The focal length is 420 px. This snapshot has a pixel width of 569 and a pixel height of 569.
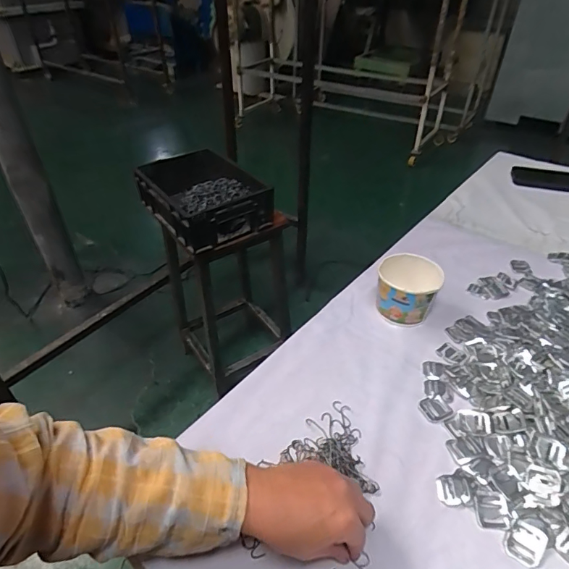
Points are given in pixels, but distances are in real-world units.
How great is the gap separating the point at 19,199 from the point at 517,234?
148.1 centimetres

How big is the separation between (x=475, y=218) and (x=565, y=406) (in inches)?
18.85

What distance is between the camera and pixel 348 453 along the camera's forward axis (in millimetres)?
466

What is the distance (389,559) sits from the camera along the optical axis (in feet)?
1.274

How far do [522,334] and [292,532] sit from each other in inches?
17.37

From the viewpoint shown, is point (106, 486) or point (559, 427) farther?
point (559, 427)

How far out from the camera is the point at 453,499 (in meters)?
0.431

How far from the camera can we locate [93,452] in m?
0.335

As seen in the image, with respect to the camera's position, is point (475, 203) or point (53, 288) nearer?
point (475, 203)

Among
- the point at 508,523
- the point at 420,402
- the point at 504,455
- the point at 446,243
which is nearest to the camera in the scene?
the point at 508,523

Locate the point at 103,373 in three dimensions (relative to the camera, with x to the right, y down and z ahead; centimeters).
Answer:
(-64.4, 31.6, 149.2)

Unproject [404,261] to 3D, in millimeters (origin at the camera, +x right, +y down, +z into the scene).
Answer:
(178, -34, 622)

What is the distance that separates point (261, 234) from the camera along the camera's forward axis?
1.118 m

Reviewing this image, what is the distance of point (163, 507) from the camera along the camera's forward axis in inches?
12.66

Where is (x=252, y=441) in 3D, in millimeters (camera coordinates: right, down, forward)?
(-37, 179, 476)

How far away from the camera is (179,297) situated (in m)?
1.709

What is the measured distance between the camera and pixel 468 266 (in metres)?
0.734

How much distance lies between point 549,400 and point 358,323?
0.253 m

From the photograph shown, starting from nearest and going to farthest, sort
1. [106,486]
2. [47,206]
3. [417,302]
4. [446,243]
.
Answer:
1. [106,486]
2. [417,302]
3. [446,243]
4. [47,206]

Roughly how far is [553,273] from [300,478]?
60.6 centimetres

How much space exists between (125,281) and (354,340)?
5.049 ft

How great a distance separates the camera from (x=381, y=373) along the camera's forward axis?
0.555 metres

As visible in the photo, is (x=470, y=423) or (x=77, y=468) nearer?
(x=77, y=468)
